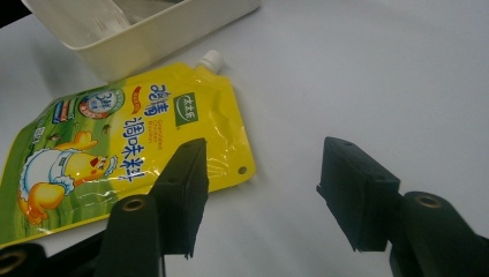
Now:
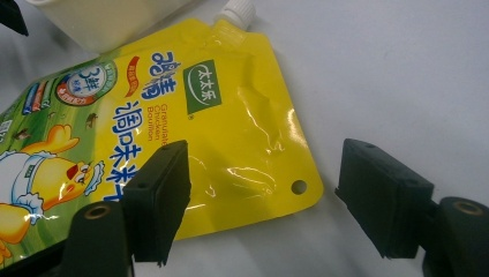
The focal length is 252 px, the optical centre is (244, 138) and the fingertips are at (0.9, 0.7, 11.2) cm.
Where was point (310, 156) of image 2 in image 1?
[251, 153]
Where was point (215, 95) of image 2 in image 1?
[194, 115]
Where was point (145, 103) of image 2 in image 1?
[147, 118]
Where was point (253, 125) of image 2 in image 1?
[217, 134]
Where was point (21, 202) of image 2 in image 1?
[57, 181]
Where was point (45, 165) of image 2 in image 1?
[74, 158]
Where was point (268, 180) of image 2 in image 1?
[224, 166]
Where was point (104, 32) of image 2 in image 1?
[115, 68]
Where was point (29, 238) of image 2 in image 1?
[62, 204]
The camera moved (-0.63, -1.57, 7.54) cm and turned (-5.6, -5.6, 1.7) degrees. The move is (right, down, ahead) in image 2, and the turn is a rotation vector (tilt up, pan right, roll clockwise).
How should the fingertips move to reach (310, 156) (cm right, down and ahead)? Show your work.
Same point in image 1: (251, 153)
Lens distortion: small
With the camera's turn undone = (251, 153) rotated by (5.6, 5.6, -1.7) degrees = (276, 128)
Shift in x = 276 - 310 = -34 px
Pixels from centre = 276 - 244 = 32 px
Depth = (focal length * move right - pixels from centre * move ahead) / shift = (252 * (-0.63) - 32 * 7.54) / (-34) = (-158.76 - 241.28) / (-34) = -400.04 / (-34) = 11.8 cm
Right of the camera = (x - centre x) * depth / focal length = (310 - 244) * 11.8 / 252 = 3.1 cm
Down from the camera = (y - centre y) * depth / focal length = (156 - 138) * 11.8 / 252 = 0.8 cm
From the fingertips = (right, down, depth) - fingertips = (3.1, 0.8, 11.8) - (0.9, 0.7, 11.2) = (2.2, 0.1, 0.6) cm
Is that point where the fingertips would close? maybe
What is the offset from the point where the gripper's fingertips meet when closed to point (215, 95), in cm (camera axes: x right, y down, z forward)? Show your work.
Same point in image 1: (194, 115)
Lens distortion: small
With the camera's turn undone = (194, 115) rotated by (5.6, 5.6, -1.7) degrees = (218, 92)
Shift in x = 218 - 215 = 3 px, too small to triangulate
Estimated depth: about 13.3 cm
Right of the camera = (x - centre x) * depth / focal length = (215 - 244) * 13.3 / 252 = -1.5 cm
Down from the camera = (y - centre y) * depth / focal length = (95 - 138) * 13.3 / 252 = -2.3 cm
From the fingertips = (right, down, depth) - fingertips = (-1.5, -2.3, 13.3) - (0.9, 0.7, 11.2) = (-2.4, -3.0, 2.1) cm
Is that point where the fingertips would close? no
